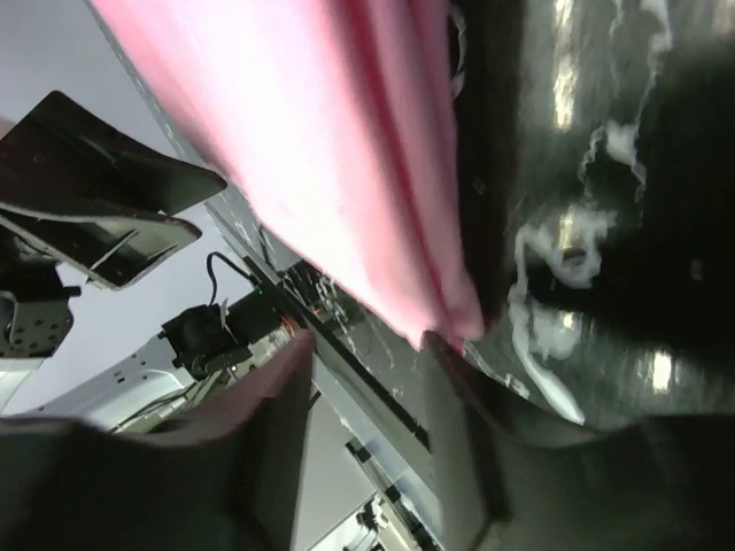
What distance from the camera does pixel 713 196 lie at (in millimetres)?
63

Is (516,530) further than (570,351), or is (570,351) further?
(570,351)

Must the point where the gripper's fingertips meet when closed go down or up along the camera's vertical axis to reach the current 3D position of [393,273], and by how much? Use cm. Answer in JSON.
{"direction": "up", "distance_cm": 2.1}

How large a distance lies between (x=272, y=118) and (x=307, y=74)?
46 mm

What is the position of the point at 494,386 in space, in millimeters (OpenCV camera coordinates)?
(26, 23, 96)

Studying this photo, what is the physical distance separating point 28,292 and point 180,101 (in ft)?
0.738

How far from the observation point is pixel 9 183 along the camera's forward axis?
25.0 cm

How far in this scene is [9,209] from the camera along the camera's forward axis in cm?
24.5

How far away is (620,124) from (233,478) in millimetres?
80

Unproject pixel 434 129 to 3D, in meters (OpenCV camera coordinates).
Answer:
(0.013, -0.031, 0.093)

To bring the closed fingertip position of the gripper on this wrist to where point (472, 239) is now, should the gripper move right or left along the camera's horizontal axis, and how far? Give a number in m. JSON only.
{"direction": "right", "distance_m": 0.030}

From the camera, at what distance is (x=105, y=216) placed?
0.253m

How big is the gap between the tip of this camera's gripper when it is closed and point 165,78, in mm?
183

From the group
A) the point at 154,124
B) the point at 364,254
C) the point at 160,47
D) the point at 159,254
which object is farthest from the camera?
the point at 154,124

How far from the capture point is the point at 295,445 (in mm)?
116

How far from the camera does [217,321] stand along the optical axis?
580 mm

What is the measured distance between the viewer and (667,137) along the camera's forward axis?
6.4cm

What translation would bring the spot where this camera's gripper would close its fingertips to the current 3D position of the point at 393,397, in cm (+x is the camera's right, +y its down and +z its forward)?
(2.0, 8.0, 23.4)

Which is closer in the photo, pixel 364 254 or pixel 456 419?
pixel 456 419

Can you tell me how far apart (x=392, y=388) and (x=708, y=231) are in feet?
0.967

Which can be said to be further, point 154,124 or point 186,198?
point 154,124

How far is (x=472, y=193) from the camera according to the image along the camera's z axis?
0.368ft

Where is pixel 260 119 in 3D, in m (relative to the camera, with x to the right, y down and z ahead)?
(-0.038, -0.054, 0.151)

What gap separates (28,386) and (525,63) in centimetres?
93.6

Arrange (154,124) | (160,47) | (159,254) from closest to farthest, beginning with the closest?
1. (160,47)
2. (159,254)
3. (154,124)

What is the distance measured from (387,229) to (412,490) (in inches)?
22.64

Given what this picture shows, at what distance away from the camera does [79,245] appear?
0.275 metres
